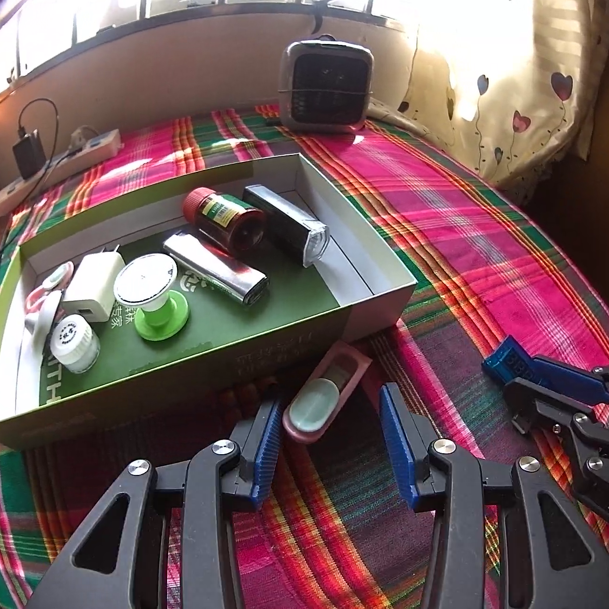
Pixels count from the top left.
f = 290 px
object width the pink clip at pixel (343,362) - 1.7 cm.
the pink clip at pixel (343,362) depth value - 12.0 cm.
